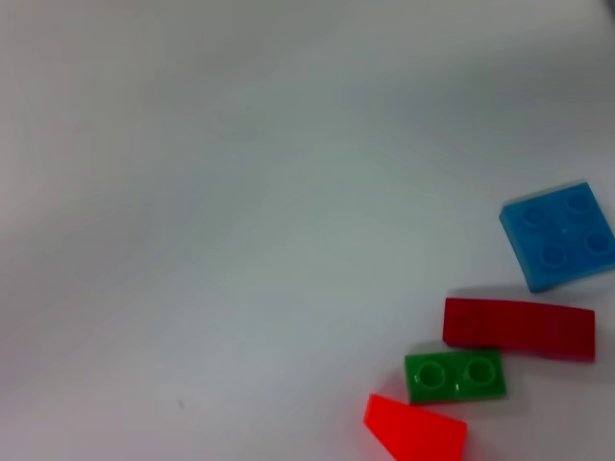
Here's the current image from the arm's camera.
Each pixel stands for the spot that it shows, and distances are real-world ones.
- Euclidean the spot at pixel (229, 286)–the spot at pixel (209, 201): 39 millimeters
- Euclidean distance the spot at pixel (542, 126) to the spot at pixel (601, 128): 22 millimeters
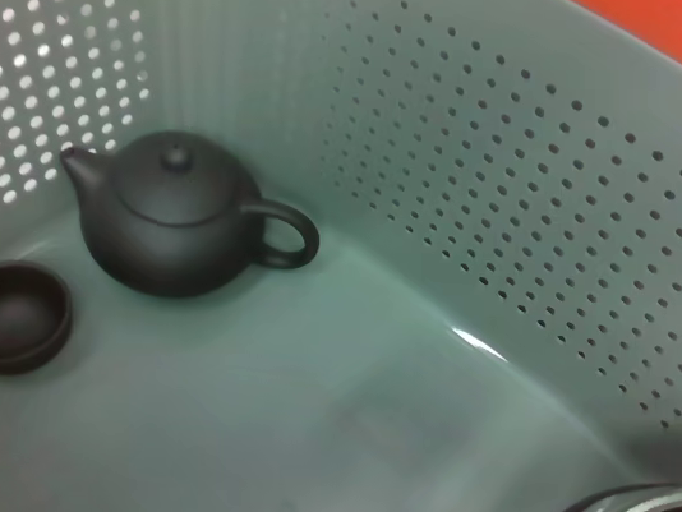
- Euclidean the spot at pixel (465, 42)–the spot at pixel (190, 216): 132 millimeters
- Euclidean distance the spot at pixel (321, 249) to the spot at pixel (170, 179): 86 millimeters
